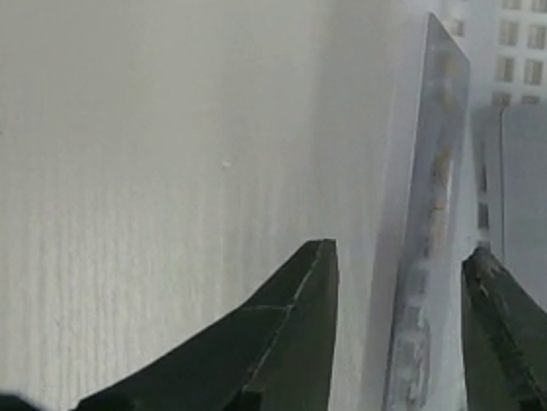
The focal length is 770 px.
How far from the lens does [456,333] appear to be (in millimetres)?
194

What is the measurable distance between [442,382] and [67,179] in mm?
113

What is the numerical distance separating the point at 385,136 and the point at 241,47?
0.149 feet

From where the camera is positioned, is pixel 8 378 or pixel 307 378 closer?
pixel 307 378

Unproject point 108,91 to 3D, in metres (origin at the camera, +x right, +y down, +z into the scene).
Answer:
(-0.044, -0.031, 0.213)

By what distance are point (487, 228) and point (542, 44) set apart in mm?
51

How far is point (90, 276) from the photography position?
214mm

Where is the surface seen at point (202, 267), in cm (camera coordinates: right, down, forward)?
(-1.8, 1.6, 20.9)

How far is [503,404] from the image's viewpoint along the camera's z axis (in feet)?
0.262

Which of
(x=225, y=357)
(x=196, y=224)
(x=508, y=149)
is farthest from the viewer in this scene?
(x=196, y=224)

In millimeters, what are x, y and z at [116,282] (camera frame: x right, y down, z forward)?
(-41, 20, 213)

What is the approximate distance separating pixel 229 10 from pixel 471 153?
0.248 ft

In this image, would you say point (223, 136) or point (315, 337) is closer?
point (315, 337)

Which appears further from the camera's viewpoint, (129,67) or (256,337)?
(129,67)

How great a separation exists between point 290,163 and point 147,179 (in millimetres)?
38

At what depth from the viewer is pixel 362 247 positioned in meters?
0.202

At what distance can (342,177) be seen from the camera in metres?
0.203

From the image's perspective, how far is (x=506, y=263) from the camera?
0.189m

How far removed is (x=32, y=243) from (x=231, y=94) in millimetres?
67

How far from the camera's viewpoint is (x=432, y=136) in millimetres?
189

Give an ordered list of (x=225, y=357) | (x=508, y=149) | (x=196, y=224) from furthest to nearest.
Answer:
(x=196, y=224) > (x=508, y=149) > (x=225, y=357)

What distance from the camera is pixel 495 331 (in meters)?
0.098

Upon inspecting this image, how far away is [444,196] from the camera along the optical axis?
191mm
